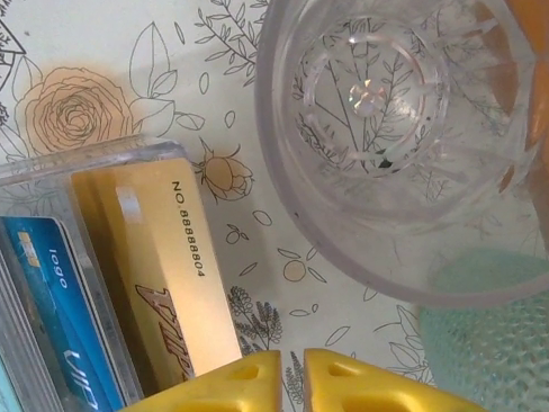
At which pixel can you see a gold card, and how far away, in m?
[167, 269], 0.116 m

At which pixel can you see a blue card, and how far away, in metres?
(60, 315), 0.131 metres

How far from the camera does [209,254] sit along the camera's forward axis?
0.346 feet

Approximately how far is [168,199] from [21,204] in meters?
0.045

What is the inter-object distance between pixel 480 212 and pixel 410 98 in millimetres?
59

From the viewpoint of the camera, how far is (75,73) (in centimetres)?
15.6

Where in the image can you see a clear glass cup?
(420, 101)

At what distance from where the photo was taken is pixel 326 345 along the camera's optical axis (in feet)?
0.613

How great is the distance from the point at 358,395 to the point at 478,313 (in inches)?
3.31

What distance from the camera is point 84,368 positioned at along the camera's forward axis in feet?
0.436

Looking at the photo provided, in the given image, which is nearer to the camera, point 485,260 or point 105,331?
point 485,260

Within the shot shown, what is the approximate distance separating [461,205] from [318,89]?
6.6 cm

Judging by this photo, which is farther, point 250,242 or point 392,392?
point 250,242

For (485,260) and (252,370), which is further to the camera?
(485,260)

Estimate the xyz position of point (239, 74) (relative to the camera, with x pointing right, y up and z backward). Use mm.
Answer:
(-13, 48, -160)

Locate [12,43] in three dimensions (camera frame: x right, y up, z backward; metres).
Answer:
(-0.090, 0.056, -0.153)

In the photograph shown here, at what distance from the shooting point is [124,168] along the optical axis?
0.375 ft

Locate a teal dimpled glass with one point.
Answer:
(532, 360)

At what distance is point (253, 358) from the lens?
8.4cm

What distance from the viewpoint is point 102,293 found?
0.121 metres

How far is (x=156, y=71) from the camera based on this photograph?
15.8cm
